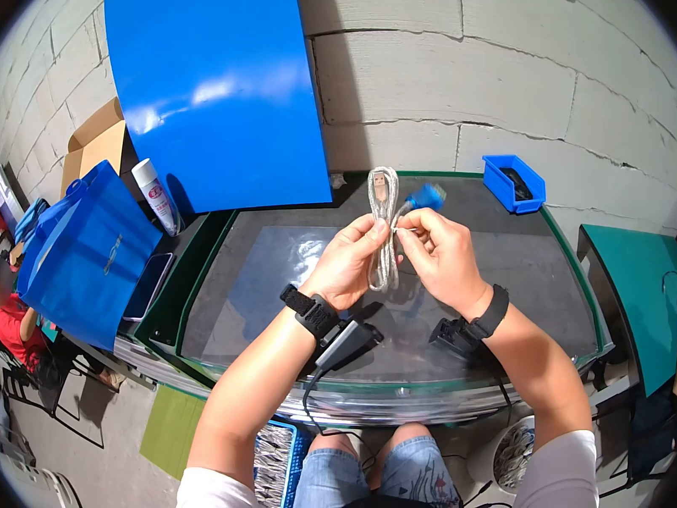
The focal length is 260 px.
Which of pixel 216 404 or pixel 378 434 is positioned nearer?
pixel 216 404

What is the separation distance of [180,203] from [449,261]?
59.8 cm

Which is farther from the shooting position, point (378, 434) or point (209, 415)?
point (378, 434)

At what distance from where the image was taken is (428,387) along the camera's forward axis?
272 millimetres

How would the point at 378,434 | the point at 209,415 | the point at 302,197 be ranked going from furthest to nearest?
the point at 378,434
the point at 302,197
the point at 209,415

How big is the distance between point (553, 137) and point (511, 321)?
0.53 m

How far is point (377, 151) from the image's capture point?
0.56 m

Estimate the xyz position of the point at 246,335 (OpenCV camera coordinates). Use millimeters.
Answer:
(-134, 118, 350)

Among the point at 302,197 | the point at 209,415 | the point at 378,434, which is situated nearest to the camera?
the point at 209,415

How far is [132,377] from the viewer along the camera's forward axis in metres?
1.15

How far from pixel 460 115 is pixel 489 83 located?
10.6 centimetres

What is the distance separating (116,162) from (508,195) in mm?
904

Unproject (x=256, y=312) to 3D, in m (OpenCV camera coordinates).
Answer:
(-0.123, 0.088, 0.372)

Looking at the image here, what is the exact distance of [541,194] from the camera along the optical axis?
42.0 cm

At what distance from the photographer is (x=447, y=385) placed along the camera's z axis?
0.27 meters

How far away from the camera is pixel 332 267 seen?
26.7 centimetres

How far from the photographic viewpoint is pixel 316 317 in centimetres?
25.9

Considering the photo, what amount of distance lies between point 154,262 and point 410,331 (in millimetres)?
554

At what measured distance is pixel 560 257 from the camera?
35.9 cm

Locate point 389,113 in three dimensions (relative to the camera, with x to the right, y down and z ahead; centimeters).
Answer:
(10.9, -29.8, 48.9)

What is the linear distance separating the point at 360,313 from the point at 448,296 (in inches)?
5.42

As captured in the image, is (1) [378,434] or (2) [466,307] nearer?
(2) [466,307]

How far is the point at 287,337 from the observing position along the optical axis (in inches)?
10.13
